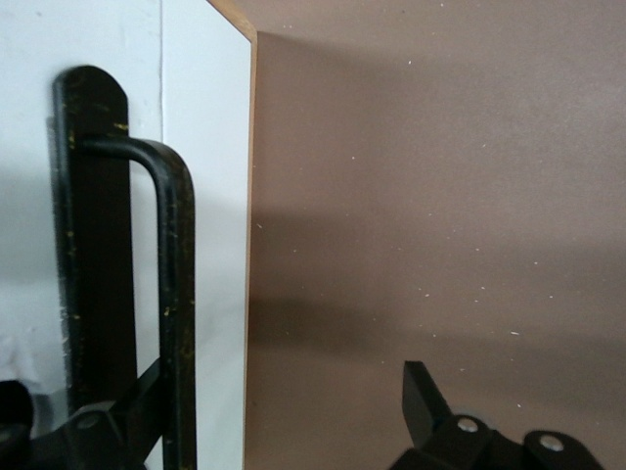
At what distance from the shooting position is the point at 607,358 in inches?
9.70

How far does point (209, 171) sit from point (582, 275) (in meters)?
0.24

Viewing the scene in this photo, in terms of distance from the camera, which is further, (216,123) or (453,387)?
(453,387)

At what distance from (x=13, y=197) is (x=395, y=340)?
237 mm

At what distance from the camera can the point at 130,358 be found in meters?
0.15

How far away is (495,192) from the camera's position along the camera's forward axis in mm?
246

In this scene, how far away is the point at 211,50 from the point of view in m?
0.21

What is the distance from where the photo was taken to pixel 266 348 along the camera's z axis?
299 millimetres

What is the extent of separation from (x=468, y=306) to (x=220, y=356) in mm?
173

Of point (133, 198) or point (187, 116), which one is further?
point (187, 116)

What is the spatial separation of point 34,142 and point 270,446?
0.29m

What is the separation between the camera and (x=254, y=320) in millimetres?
298

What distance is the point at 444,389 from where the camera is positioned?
27.3 cm

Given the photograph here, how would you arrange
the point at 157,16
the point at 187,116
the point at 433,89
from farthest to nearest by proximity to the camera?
the point at 433,89 → the point at 187,116 → the point at 157,16

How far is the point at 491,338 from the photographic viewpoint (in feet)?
0.85

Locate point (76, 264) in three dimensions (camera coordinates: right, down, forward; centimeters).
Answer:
(-8.0, 0.9, 12.6)

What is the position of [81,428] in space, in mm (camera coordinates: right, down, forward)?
(-63, 51, 101)

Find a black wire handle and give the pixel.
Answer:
(176, 295)
